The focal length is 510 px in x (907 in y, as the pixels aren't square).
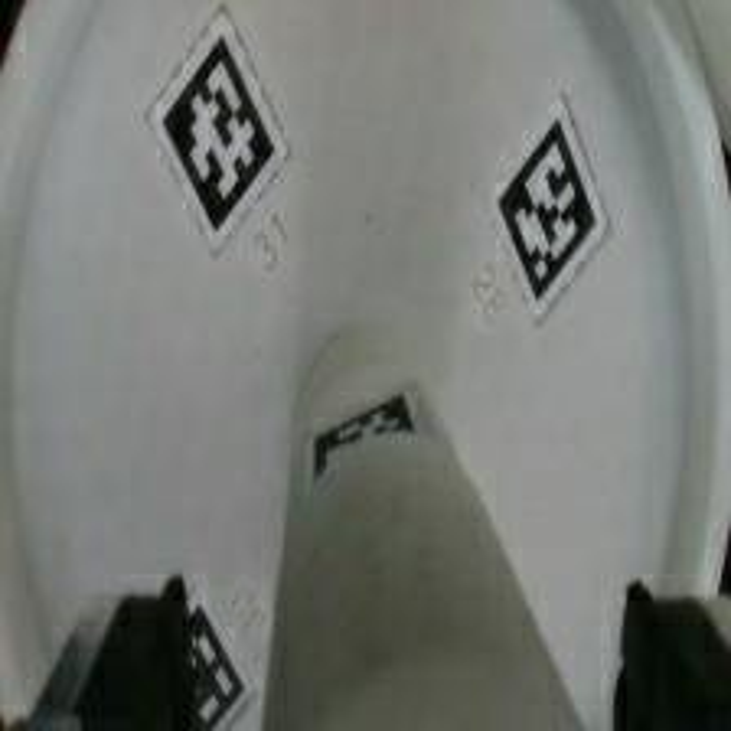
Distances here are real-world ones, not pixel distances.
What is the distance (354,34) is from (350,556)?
0.090 metres

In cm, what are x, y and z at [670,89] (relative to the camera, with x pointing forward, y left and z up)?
(13.2, -7.7, 3.9)

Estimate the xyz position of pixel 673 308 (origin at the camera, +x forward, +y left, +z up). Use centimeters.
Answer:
(14.9, -8.8, 0.8)

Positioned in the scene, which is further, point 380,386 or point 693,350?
point 693,350

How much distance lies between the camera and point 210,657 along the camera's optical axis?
0.497ft

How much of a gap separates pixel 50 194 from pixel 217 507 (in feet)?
0.203

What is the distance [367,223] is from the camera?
139 mm

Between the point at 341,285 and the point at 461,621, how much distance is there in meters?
0.091

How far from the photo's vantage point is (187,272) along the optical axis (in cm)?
13.6

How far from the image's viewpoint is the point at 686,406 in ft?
0.500

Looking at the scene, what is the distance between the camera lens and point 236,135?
0.133m

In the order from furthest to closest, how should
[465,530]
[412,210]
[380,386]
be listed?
1. [412,210]
2. [380,386]
3. [465,530]

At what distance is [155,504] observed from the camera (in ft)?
0.472

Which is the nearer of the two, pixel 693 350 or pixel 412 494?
pixel 412 494

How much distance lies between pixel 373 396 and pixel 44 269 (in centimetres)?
8.8

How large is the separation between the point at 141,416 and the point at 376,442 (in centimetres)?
8.1

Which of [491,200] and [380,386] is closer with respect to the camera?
[380,386]

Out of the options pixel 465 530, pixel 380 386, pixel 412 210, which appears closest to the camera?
pixel 465 530

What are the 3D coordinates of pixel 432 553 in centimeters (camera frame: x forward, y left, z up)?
(6.4, -0.8, -1.4)

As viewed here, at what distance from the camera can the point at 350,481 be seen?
8.1cm

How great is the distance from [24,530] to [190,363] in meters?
0.052

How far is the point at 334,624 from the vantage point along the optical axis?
0.198 ft

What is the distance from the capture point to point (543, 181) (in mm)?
142
